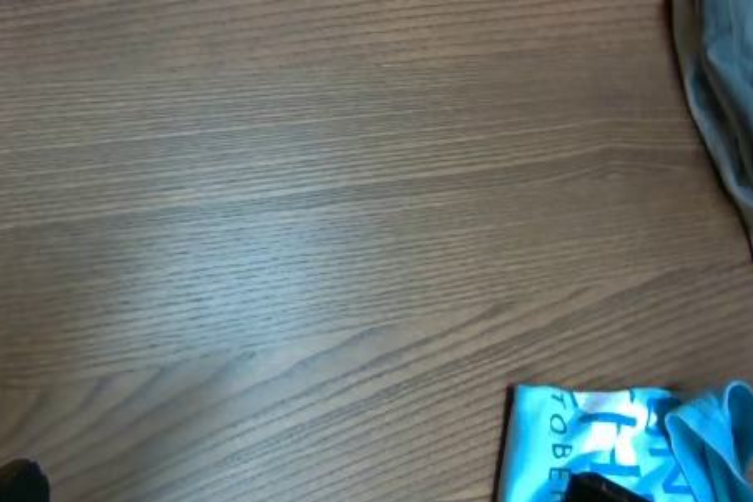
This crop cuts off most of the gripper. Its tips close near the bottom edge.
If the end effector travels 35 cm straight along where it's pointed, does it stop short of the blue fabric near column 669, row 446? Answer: no
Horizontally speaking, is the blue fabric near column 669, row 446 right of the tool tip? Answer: yes
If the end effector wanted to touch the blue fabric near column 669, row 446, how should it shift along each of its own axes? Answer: right 25.6 cm, down 18.7 cm, forward 22.5 cm
